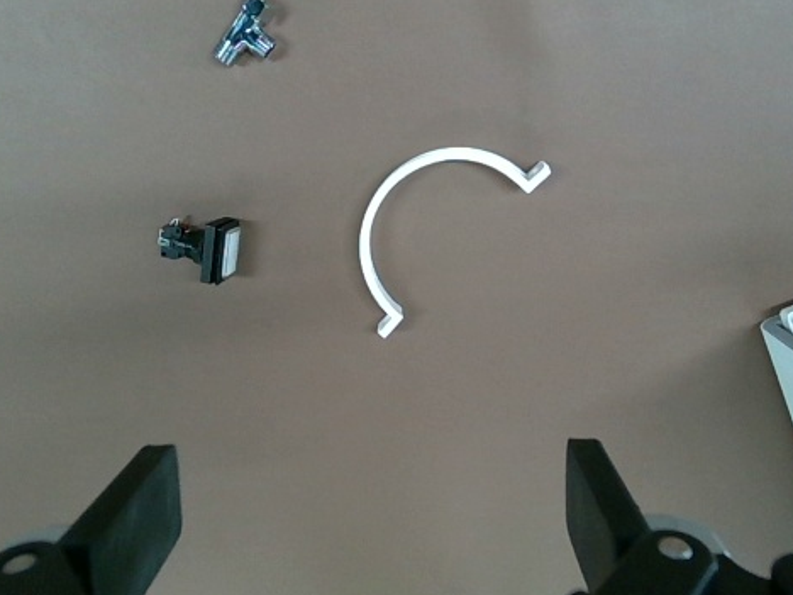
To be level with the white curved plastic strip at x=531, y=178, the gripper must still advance 0.378 meters.
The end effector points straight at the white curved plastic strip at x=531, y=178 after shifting 0.103 meters to the right and 0.053 meters up.
